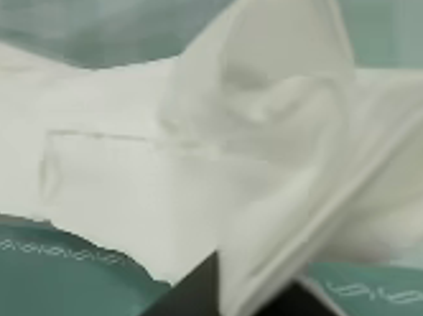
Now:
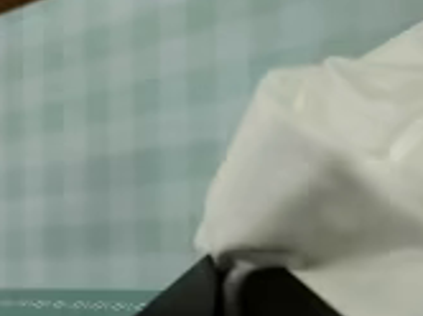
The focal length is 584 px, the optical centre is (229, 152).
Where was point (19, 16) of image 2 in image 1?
out of view
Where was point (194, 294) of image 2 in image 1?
on the gripper
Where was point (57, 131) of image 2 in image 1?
out of view
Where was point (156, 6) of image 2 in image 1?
out of view
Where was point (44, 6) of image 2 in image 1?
out of view
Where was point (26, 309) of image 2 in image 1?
out of view
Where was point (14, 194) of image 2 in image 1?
out of view
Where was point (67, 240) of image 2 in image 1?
out of view
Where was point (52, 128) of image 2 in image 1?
out of view
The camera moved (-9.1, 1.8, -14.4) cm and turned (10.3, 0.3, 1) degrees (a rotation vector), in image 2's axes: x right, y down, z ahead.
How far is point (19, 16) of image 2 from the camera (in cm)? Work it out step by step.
Same point in image 1: out of view, so can't triangulate
Estimated depth ≈ 80.0 cm
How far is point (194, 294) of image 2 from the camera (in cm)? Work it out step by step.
Same point in image 1: it moves with the camera, so can't triangulate
Estimated depth ≈ 15.3 cm
